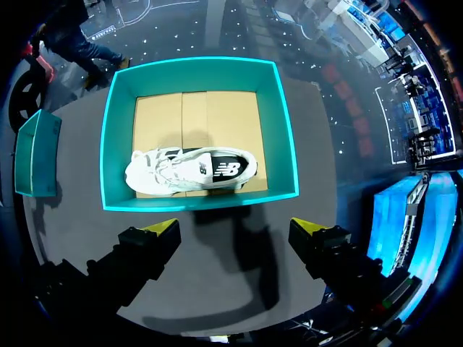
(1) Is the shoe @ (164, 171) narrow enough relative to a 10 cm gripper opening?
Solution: Yes
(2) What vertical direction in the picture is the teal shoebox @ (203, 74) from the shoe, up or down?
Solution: Up
